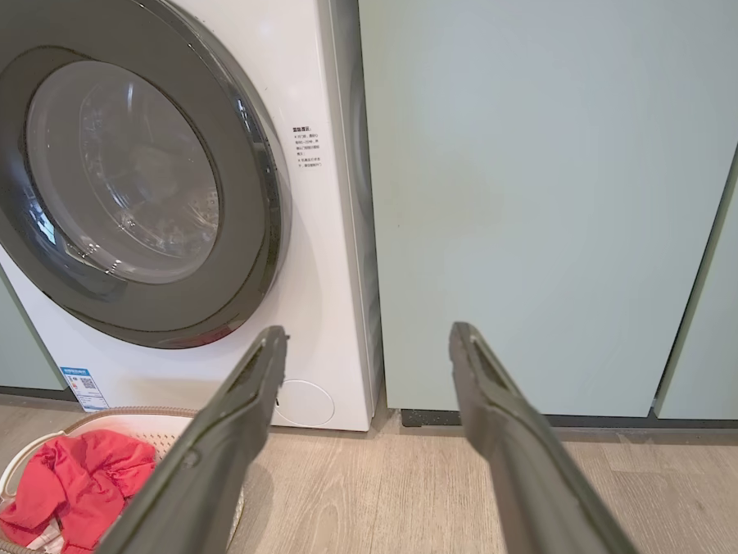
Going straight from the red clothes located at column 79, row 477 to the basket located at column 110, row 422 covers 4.1 inches.
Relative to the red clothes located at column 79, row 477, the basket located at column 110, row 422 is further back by 3.8 inches.
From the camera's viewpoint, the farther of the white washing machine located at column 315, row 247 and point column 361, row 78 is the white washing machine located at column 315, row 247.
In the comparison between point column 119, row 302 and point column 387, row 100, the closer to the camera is point column 387, row 100.
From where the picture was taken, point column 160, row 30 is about 16.4 inches away.
